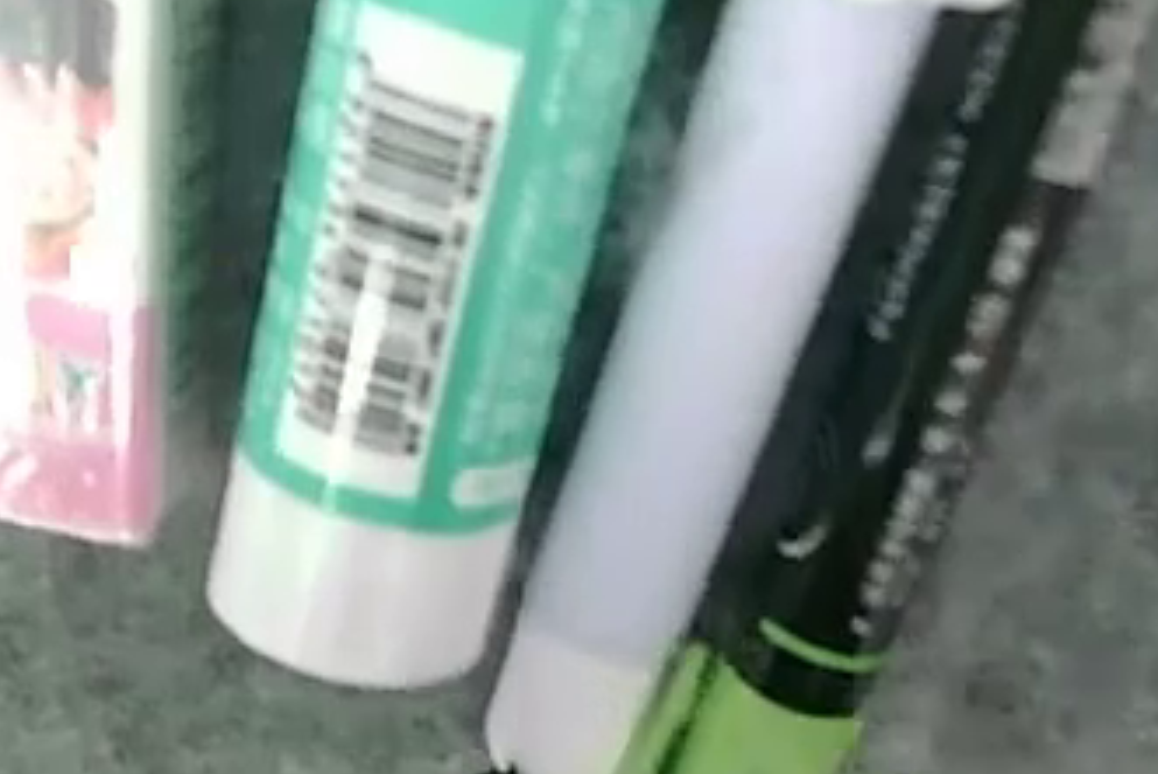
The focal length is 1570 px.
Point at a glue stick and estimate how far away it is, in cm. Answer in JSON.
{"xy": [439, 201], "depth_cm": 9.8}
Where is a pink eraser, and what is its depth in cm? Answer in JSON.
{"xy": [33, 127], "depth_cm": 9.9}
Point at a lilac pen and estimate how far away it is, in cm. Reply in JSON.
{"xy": [736, 264], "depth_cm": 10.6}
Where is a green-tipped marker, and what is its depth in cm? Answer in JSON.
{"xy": [858, 548], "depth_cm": 11.7}
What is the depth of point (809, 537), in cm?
11.8
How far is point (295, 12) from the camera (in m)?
0.110
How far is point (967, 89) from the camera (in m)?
0.103
